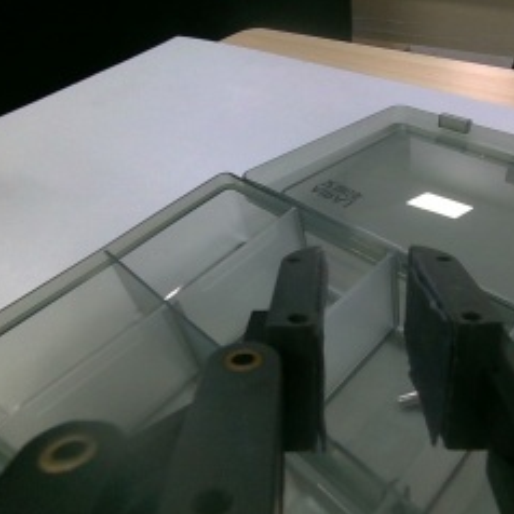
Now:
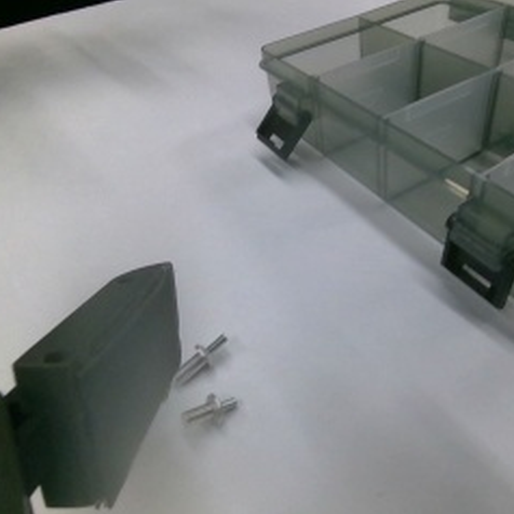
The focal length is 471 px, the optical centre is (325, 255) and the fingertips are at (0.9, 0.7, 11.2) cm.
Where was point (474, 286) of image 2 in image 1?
out of view
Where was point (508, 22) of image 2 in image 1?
[307, 232]
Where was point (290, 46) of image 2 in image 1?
out of view
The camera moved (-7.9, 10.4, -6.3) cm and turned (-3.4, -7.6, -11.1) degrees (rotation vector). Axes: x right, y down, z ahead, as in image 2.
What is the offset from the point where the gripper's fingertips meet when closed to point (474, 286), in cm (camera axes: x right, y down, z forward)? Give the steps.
In image 1: out of view, so can't triangulate
Depth by eye ≈ 16.0 cm
Right of the camera = (x - centre x) * depth / focal length = (474 - 325) * 16.0 / 471 = 5.1 cm
Down from the camera = (y - centre y) * depth / focal length = (286 - 255) * 16.0 / 471 = 1.1 cm
From the fingertips = (right, down, depth) - fingertips = (5.1, 1.1, 16.0) - (0.9, 0.7, 11.2) = (4.2, 0.4, 4.8) cm
Between the fingers? no
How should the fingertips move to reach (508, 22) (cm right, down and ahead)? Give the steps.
In image 1: (307, 232)
Lens distortion: small
Without the rotation = (307, 232) rotated by (3.4, 7.6, 11.1) degrees = (377, 207)
Disparity in y = 207 - 22 = 185 px
Pixels from centre = 207 - 255 = -48 px
Depth = (focal length * move down - pixels from centre * move ahead) / disparity = (471 * 10.4 - (-48) * (-6.3)) / 185 = (4898.4 - 302.4) / 185 = 4596 / 185 = 24.8 cm
Right of the camera ≈ 9.8 cm
Down from the camera ≈ -12.4 cm
From the fingertips = (right, down, depth) - fingertips = (9.8, -12.4, 24.8) - (0.9, 0.7, 11.2) = (8.9, -13.1, 13.6) cm
Between the fingers? no
